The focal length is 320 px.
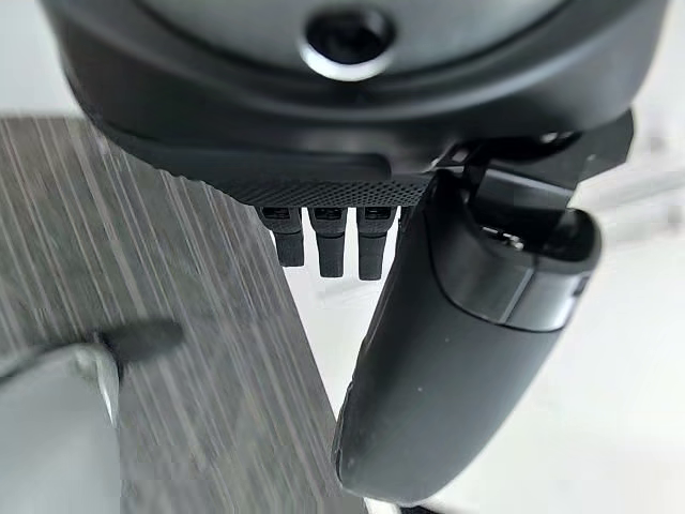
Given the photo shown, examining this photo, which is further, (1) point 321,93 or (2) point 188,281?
(2) point 188,281

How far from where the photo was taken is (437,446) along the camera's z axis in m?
0.071

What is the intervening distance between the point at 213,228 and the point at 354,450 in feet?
1.883

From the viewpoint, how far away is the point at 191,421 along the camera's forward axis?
0.510 metres

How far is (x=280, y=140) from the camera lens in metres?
0.052

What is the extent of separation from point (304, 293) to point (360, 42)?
0.631 meters

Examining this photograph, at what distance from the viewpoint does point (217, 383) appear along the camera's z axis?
0.542 metres

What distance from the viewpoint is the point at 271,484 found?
1.863ft

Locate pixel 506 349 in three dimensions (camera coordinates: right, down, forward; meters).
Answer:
(0.026, 0.014, 0.057)

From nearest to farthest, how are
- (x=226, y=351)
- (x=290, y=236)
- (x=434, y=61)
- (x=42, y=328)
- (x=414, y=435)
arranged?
(x=434, y=61), (x=414, y=435), (x=290, y=236), (x=42, y=328), (x=226, y=351)

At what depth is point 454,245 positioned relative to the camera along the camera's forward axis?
52mm

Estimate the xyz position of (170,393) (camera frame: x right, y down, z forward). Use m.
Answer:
(-0.285, 0.189, 0.499)

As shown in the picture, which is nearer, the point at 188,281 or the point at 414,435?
the point at 414,435

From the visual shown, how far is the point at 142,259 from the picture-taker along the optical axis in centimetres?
50.5

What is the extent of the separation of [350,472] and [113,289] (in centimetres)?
53.0

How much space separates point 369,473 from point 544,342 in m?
0.052

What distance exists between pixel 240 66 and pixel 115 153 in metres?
0.606

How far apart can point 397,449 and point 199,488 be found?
22.87 inches

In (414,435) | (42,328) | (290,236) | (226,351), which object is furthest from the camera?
(226,351)

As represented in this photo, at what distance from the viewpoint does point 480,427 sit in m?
0.068

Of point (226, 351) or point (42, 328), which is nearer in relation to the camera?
point (42, 328)

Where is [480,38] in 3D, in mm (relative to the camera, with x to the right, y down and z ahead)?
(15, -28, 39)

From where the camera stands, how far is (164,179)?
1.774ft
